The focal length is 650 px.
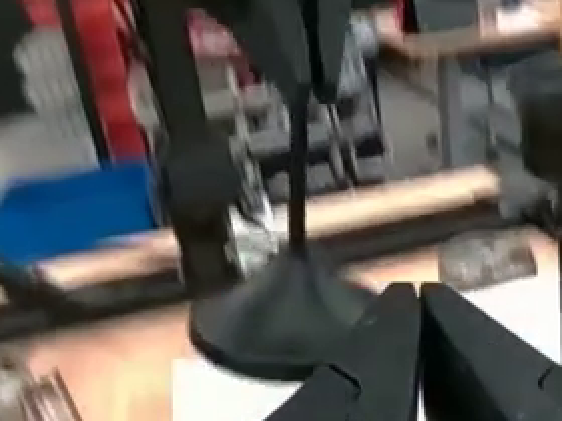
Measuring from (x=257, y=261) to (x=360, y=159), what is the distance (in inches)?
69.31

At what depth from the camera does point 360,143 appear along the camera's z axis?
2.39 meters

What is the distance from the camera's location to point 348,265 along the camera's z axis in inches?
27.15

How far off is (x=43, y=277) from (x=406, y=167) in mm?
2549

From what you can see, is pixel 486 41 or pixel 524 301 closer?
pixel 524 301

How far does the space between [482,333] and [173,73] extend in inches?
21.50

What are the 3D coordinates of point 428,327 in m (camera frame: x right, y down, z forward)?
(0.020, 0.016, 0.088)

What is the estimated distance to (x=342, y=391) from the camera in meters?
0.07

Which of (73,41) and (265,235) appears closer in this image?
(265,235)

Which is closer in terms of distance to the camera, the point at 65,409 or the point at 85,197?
the point at 65,409

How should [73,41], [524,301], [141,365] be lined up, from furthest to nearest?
[73,41] → [141,365] → [524,301]

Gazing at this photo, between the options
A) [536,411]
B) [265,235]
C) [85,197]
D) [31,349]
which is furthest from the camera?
[85,197]

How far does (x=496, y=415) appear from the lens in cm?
6.2

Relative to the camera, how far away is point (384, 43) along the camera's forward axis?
2277 mm

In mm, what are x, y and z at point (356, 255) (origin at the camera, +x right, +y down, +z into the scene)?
(81, 48, 689)

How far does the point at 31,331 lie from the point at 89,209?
66.26 inches

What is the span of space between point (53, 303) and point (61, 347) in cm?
4.5

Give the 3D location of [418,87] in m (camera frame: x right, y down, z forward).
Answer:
(0.788, -0.704, 3.634)

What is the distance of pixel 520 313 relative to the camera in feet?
1.16

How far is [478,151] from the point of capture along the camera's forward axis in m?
3.24

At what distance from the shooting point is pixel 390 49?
2210 millimetres

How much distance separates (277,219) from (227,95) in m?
1.53

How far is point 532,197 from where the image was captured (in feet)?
2.39
